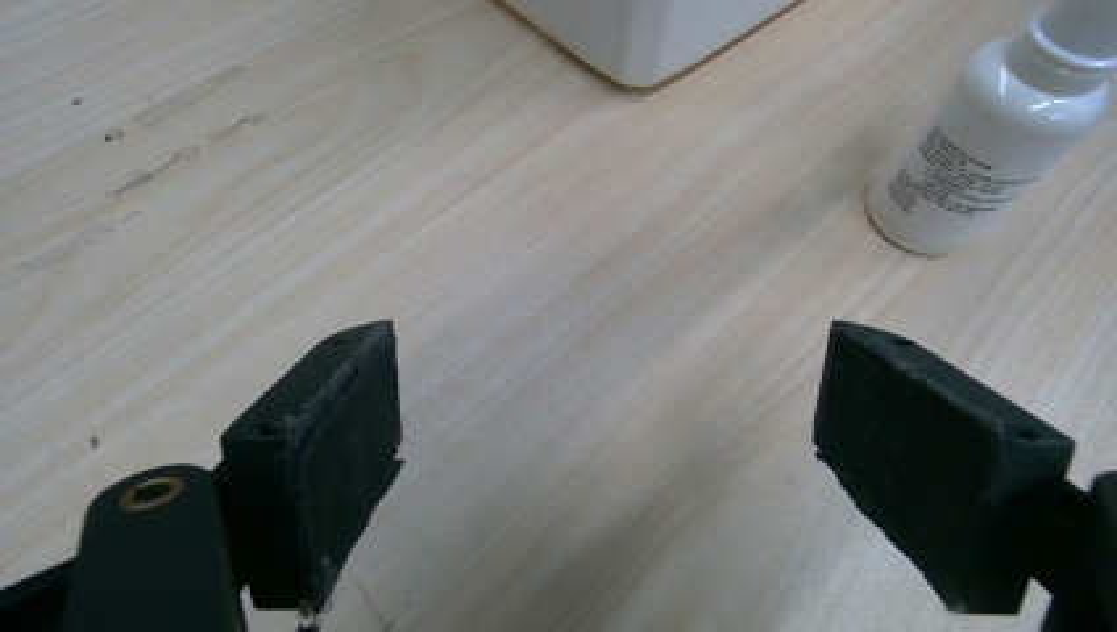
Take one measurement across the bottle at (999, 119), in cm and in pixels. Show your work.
Physical span ≈ 2.9 cm
Endpoints: (960, 76), (1044, 167)
Span in pixels = √((1044 − 960)² + (167 − 76)²) = 124 px
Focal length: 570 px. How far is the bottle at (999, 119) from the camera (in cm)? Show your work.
Depth = focal length × physical span / span in pixels = 570 × 2.9 / 124 = 13.3 cm
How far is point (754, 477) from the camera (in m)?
0.14
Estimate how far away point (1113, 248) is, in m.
0.17
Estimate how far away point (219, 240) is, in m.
0.17
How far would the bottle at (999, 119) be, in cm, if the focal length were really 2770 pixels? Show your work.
Depth = focal length × physical span / span in pixels = 2770 × 2.9 / 124 = 64.8 cm
